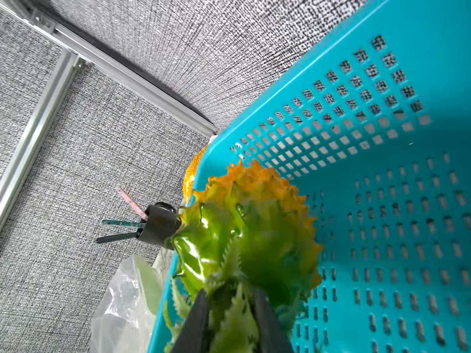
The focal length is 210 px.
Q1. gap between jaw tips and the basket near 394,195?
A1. Around 15.3 centimetres

